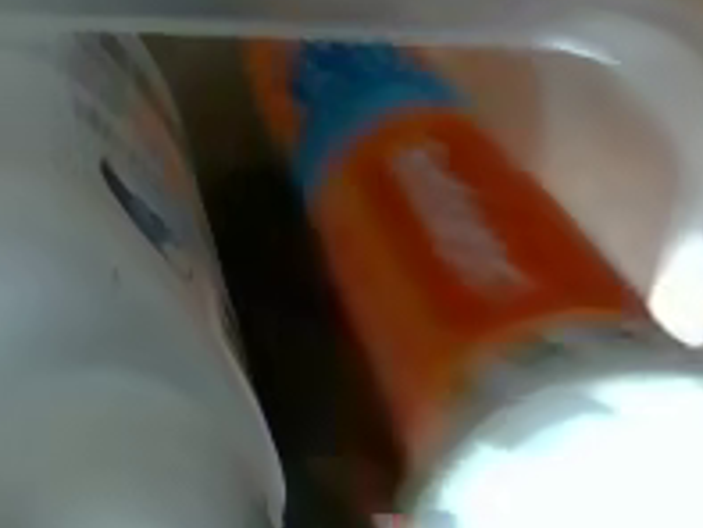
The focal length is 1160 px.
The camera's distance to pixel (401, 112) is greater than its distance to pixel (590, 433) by 61 mm.
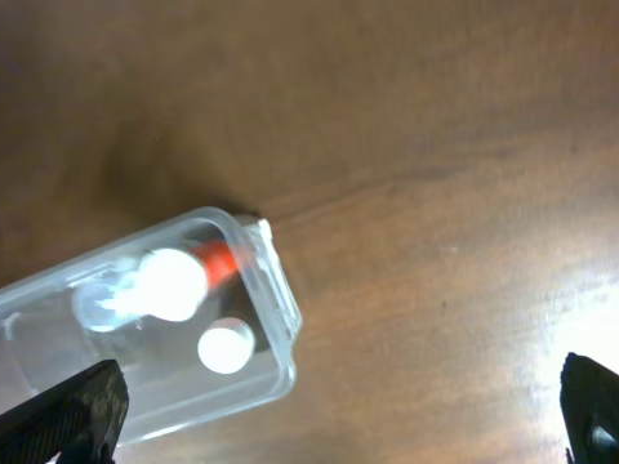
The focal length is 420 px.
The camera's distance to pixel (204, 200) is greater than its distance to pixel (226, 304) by 79 mm.
